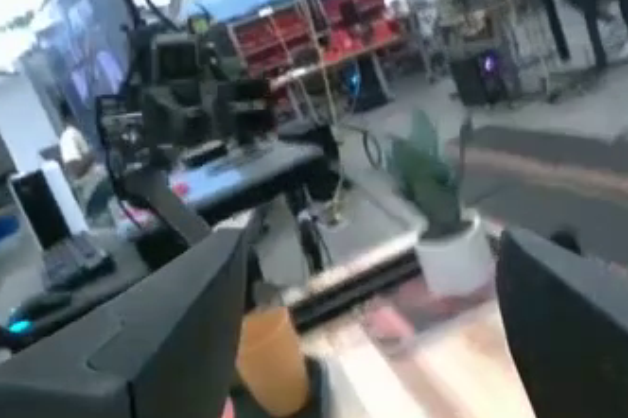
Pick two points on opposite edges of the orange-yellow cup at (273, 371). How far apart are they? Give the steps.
Physical size: about 13.8 cm
Endpoints: (255, 309), (286, 416)
Size in pixels = sqrt((286 - 255)^2 + (416 - 309)^2) = 111 px
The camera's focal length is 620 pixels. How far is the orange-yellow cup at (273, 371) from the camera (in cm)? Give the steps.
Depth = focal length * physical size / size in pixels = 620 * 13.8 / 111 = 77.1 cm
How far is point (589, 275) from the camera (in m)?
0.083
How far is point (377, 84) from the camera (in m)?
5.092
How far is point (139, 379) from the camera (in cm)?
6.3
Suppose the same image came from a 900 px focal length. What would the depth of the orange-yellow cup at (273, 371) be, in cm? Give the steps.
Depth = focal length * physical size / size in pixels = 900 * 13.8 / 111 = 111.9 cm
